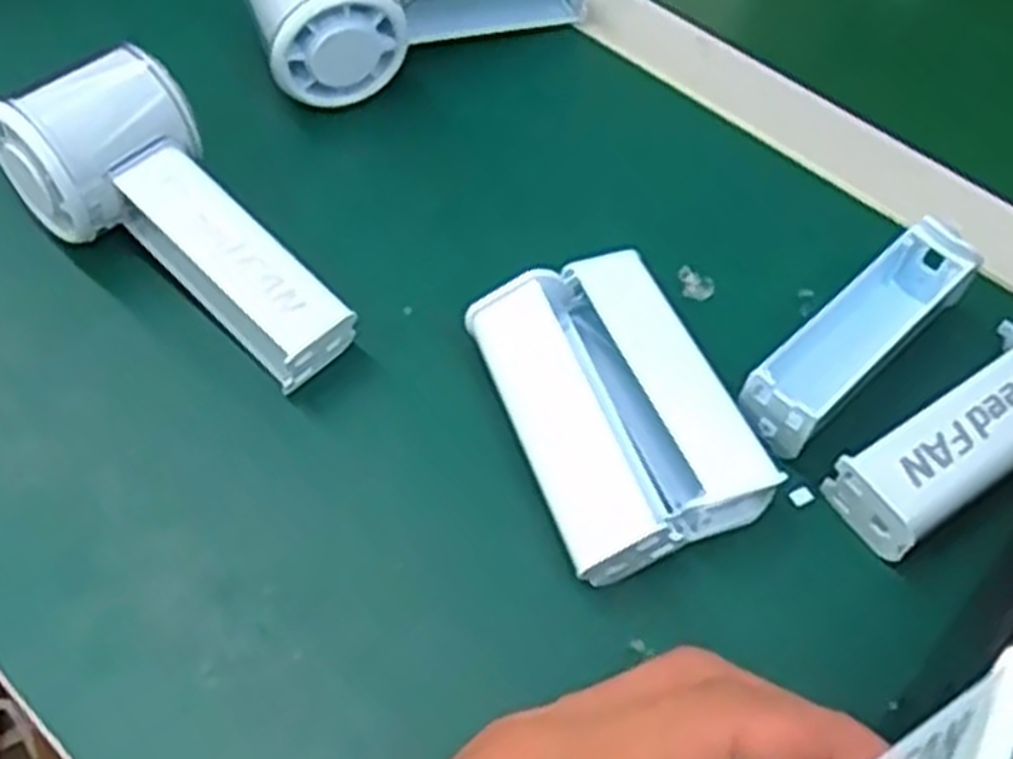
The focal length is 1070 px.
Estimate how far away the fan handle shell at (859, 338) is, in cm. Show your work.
Edge pixels: (755, 431), (957, 233)
True size: about 10.0 cm
Size in pixels = sqrt((957 - 755)^2 + (431 - 233)^2) = 283 px
Depth = focal length * true size / size in pixels = 1070 * 10.0 / 283 = 37.8 cm
